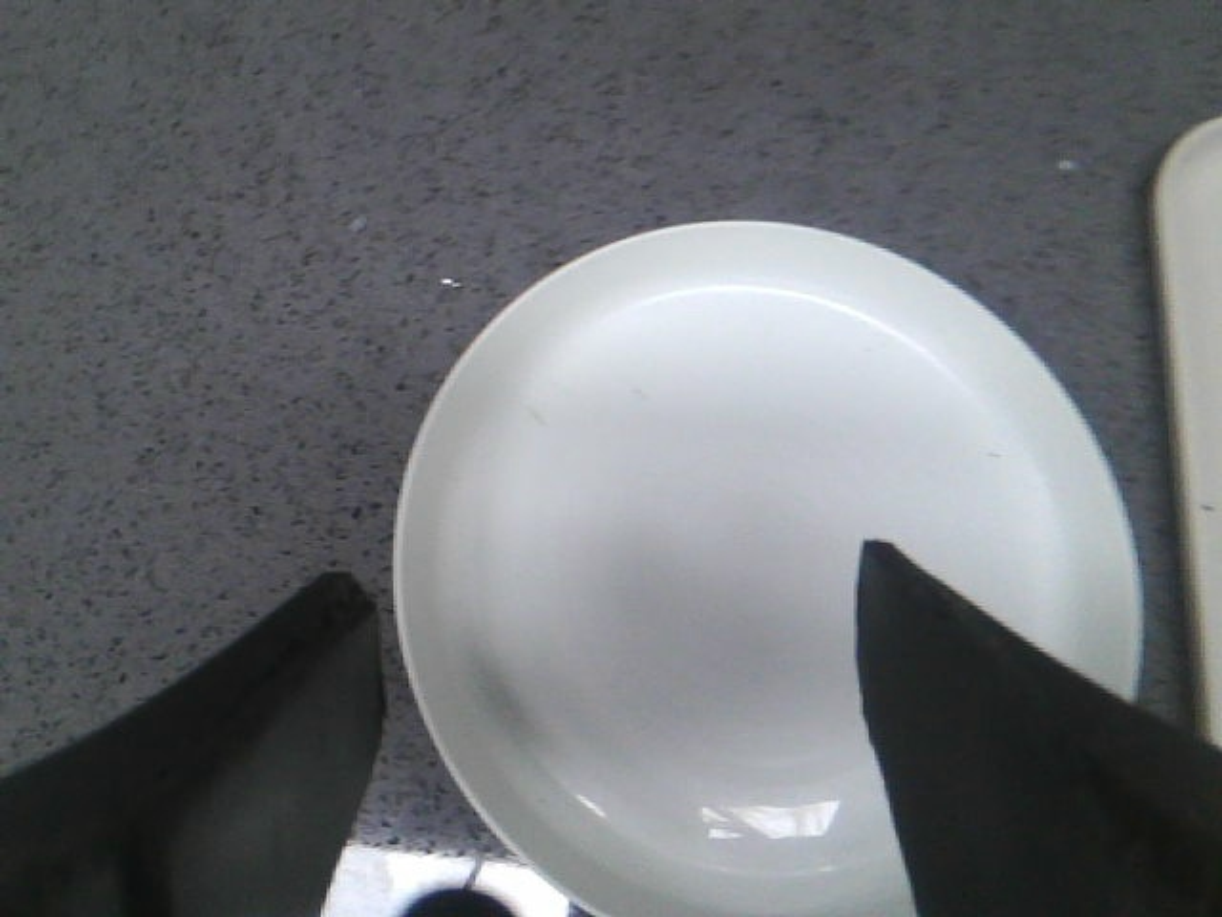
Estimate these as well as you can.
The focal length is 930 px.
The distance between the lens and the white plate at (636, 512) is 26 centimetres.
